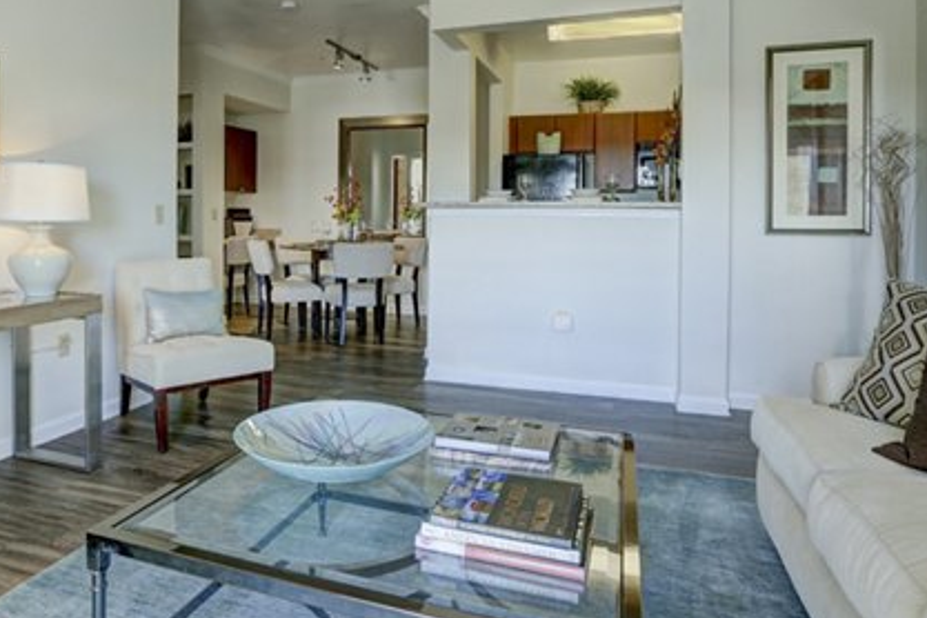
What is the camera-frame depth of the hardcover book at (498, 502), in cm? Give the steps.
Edges: (439, 496), (580, 519)
Physical size parallel to the image plane ~ 31.2 cm
Apparent size = sqrt((580 - 439)**2 + (519 - 496)**2) = 143 px
Focal length ~ 650 px
Depth = focal length * physical size / apparent size = 650 * 31.2 / 143 = 141.8 cm
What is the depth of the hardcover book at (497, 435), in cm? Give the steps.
Edges: (434, 428), (556, 443)
Physical size parallel to the image plane ~ 36.8 cm
Apparent size = sqrt((556 - 434)**2 + (443 - 428)**2) = 123 px
Depth = focal length * physical size / apparent size = 650 * 36.8 / 123 = 194.5 cm
